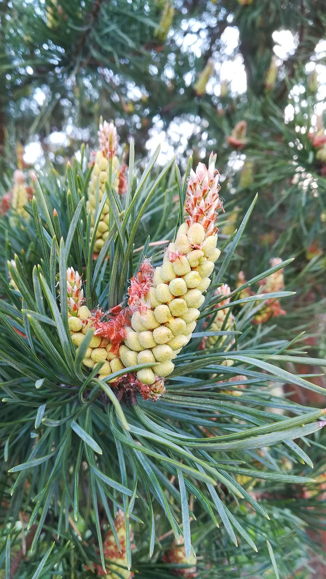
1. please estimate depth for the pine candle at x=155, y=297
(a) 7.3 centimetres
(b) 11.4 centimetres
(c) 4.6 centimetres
(b)
